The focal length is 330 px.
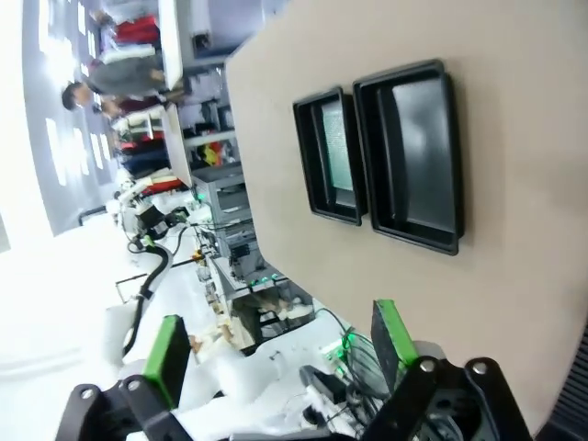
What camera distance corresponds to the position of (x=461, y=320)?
0.35 meters

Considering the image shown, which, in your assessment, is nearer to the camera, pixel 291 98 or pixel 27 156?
pixel 291 98

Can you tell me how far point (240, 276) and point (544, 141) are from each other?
10.411 feet

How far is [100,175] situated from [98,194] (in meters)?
0.35

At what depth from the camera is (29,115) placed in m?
3.04

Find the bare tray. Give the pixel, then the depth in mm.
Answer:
(417, 156), 351 mm

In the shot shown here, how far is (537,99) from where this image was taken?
0.670 ft

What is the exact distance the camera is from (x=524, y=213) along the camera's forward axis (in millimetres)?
247

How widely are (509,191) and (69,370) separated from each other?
485.4 centimetres

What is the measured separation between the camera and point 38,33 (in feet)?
10.24

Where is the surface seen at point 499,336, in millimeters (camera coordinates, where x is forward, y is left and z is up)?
(300, -220, -116)

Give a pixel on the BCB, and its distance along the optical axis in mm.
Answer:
(337, 151), 494 mm

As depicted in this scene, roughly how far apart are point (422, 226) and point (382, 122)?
13.3 centimetres

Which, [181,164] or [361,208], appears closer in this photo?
[361,208]

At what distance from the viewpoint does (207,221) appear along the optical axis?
2443mm

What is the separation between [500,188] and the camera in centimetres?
26.5

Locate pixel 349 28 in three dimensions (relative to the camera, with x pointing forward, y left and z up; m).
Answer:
(0.378, -0.071, 0.264)

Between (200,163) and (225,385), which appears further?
(200,163)

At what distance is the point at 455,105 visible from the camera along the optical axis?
0.927 ft
